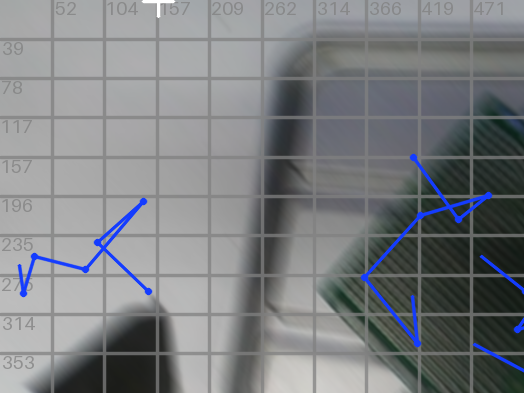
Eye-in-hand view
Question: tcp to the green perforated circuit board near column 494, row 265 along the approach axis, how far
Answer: 8.3 centimetres

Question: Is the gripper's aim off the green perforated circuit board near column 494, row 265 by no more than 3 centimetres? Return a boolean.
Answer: False

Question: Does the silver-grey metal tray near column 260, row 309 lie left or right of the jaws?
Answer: Left

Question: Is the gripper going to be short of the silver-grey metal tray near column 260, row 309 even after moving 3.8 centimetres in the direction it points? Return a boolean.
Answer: True

